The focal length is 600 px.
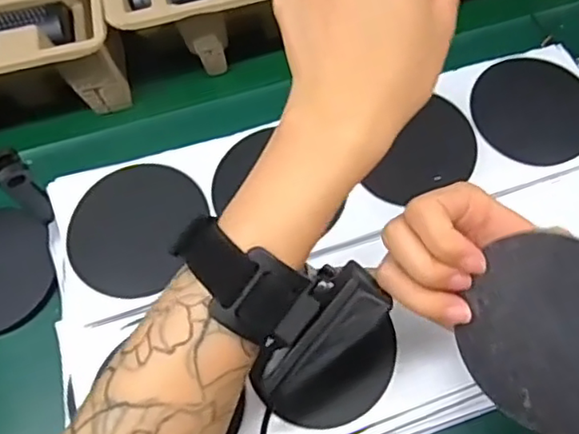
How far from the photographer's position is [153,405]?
0.259 metres

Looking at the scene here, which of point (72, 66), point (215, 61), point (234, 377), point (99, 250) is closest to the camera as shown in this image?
point (234, 377)

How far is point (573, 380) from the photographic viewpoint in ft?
0.835

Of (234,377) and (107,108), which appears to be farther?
(107,108)

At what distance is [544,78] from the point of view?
1.448 feet

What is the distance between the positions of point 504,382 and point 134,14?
370 millimetres

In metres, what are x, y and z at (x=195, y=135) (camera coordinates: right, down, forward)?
(-0.086, -0.078, 0.565)

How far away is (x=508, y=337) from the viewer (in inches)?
10.56

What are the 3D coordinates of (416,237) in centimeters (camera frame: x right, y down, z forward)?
(5.9, 0.9, 27.3)

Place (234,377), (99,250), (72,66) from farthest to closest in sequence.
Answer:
(72,66)
(99,250)
(234,377)

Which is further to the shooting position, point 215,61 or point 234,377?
point 215,61

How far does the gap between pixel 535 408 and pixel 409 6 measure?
0.618 feet

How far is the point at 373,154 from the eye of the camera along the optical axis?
25.4cm

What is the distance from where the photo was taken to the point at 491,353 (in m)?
0.276

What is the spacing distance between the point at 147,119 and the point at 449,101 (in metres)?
0.282

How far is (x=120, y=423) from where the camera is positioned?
261mm

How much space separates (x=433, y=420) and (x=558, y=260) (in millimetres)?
223

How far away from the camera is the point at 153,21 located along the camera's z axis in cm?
47.0

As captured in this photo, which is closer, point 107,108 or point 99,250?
point 99,250

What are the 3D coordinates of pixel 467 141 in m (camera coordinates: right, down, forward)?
(0.133, -0.057, 0.429)

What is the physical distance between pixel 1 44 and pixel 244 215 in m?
0.305

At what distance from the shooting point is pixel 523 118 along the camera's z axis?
429 mm

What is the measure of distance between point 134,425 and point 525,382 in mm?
168
